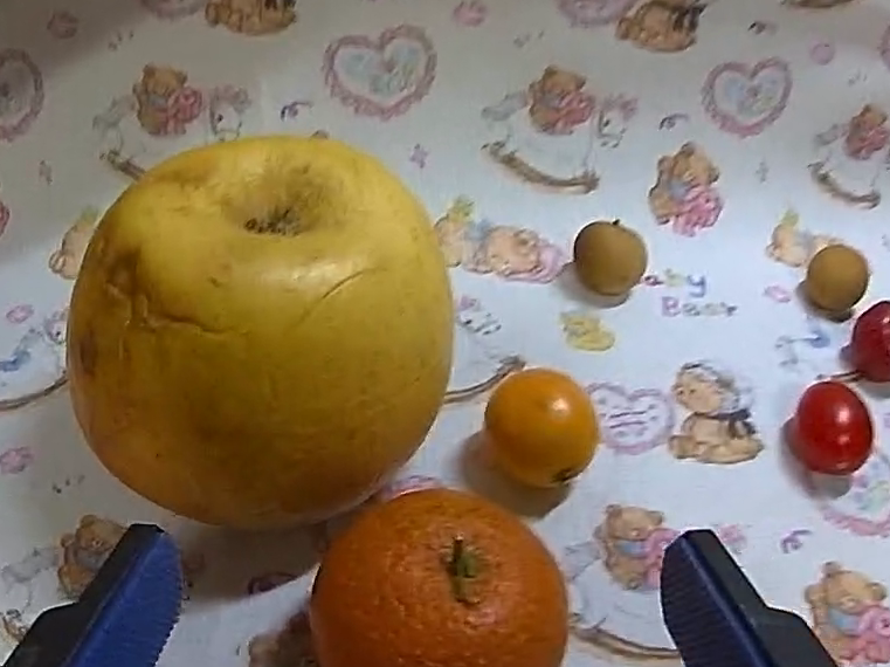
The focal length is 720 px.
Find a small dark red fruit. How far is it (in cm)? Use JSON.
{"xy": [883, 339], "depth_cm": 19.5}
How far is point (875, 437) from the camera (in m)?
0.171
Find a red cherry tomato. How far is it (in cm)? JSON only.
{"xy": [833, 426], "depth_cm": 17.1}
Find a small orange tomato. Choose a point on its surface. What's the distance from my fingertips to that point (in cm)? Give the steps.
Where the fingertips would meet: pixel (413, 528), depth ≈ 13.1 cm
Small orange tomato: pixel (540, 430), depth ≈ 16.5 cm
Forward = object depth - fingertip depth = 16.5 - 13.1 = 3.4 cm
Right of the fingertips ≈ 3.0 cm
Down from the fingertips ≈ -1.4 cm
Distance = √(forward² + right² + down²) = √(3.4² + 3.0² + (-1.4)²) = 4.7 cm
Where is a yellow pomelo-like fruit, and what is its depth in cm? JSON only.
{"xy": [260, 332], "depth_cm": 12.4}
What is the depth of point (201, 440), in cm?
12.8
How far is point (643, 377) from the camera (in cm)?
20.6
